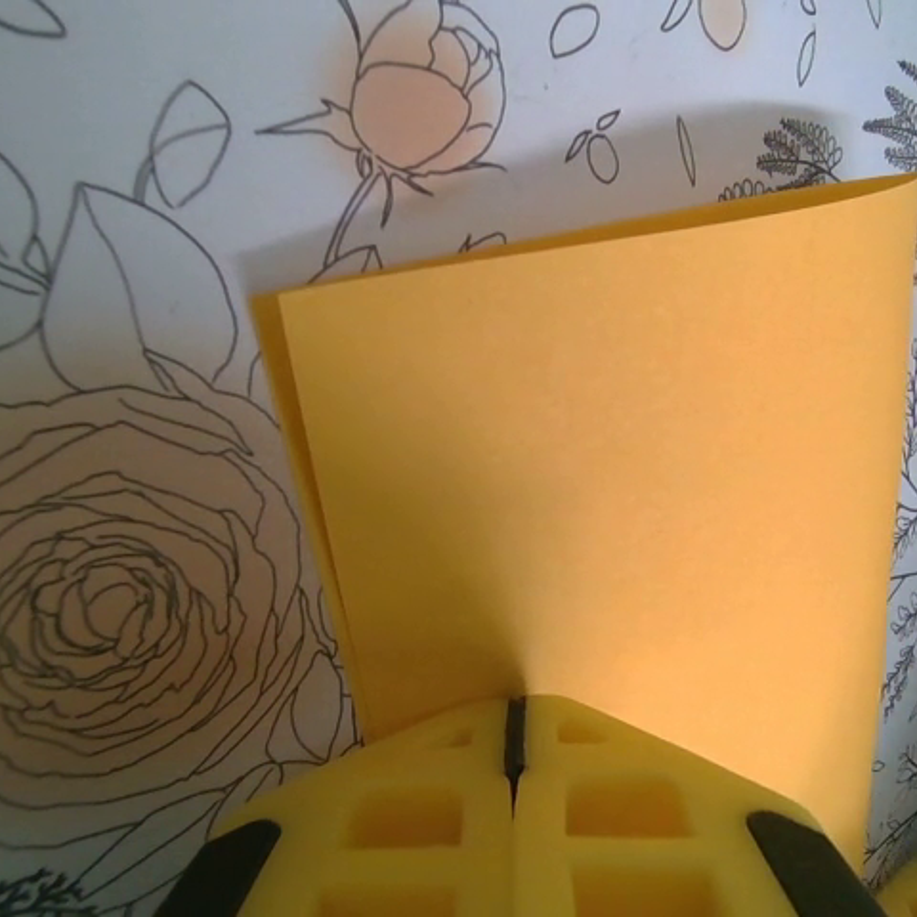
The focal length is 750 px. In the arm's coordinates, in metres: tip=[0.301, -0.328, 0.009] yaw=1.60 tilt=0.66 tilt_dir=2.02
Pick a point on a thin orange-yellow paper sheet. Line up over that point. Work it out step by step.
Thin orange-yellow paper sheet: pixel (597, 457)
Where the gripper would land: (507, 730)
Gap right in the image ≈ 0.009 m
Gap up in the image ≈ 0.035 m
Image right, in the arm's axes = (cos(yaw), sin(yaw)) = (cos(1.60), sin(1.60)) = (-0.029, 1.000)
Image up, in the arm's axes = (-sin(yaw), cos(yaw)) = (-1.000, -0.029)
Move = gap right × image right + gap up × image up = 0.009 × (-0.029, 1.000) + 0.035 × (-1.000, -0.029) = (-0.035, 0.008) m
New position = tip + move = (0.301, -0.328) + (-0.035, 0.008) = (0.266, -0.320) m
Length of the move = √((-0.035)² + 0.008²) = 0.036 m
Already lined up (within 0.02 m)? 0.036 ≥ 0.02, so no
